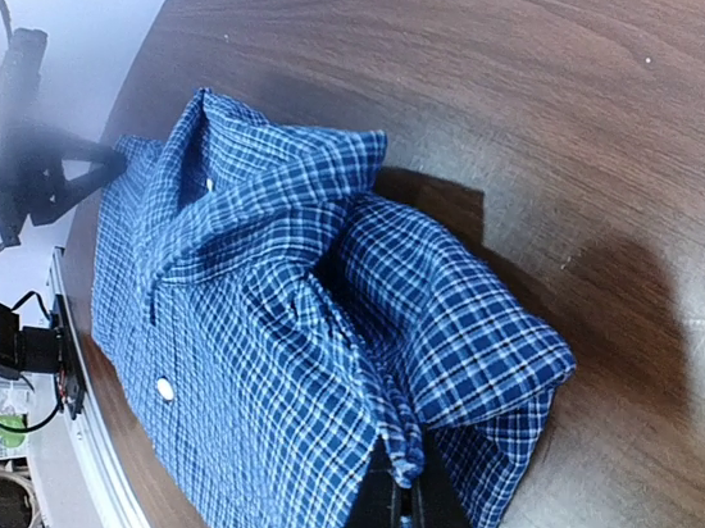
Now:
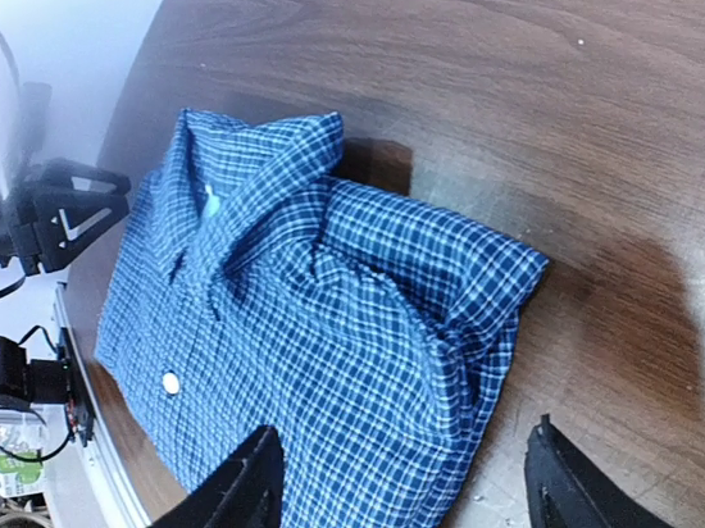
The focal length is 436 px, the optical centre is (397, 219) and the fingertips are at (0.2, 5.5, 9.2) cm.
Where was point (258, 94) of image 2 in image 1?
[285, 73]
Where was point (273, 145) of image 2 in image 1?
[296, 151]
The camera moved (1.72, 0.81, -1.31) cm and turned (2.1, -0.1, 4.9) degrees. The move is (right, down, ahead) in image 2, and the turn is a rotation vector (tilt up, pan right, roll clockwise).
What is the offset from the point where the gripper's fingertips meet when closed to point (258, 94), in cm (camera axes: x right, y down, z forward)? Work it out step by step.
In image 1: (285, 73)
Lens distortion: too large to triangulate
Depth by eye ≈ 28.9 cm
Right of the camera ≈ -9.8 cm
Down from the camera ≈ -8.8 cm
Offset = (right, down, depth) - fingertips = (-9.8, -8.8, 28.9) - (0.2, 5.5, 9.2) = (-10.0, -14.3, 19.7) cm
If I closed now, would that point be between the fingertips? no
